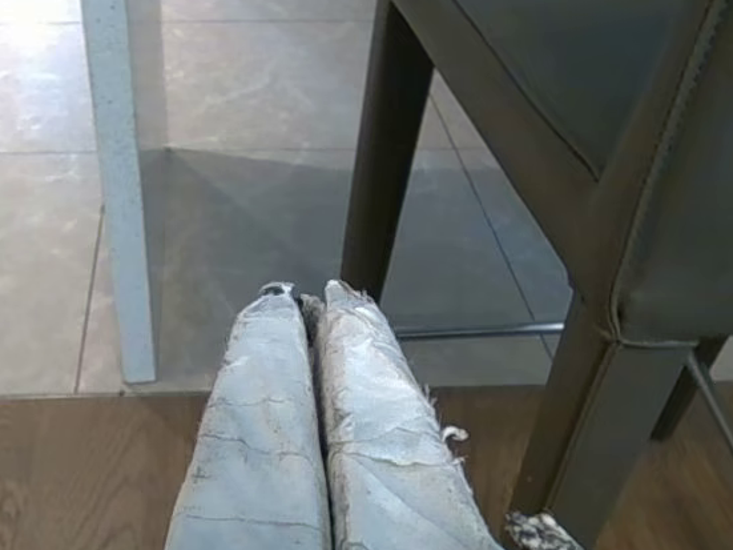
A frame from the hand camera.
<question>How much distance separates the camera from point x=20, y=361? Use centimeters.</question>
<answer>103.9 cm</answer>
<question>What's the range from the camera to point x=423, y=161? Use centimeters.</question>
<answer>152.8 cm</answer>
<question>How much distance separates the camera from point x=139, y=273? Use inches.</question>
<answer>37.0 in</answer>
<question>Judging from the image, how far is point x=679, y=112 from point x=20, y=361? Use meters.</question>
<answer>0.919 m</answer>
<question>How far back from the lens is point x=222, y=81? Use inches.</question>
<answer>67.1 in</answer>
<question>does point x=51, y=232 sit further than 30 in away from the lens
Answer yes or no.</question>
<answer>yes</answer>
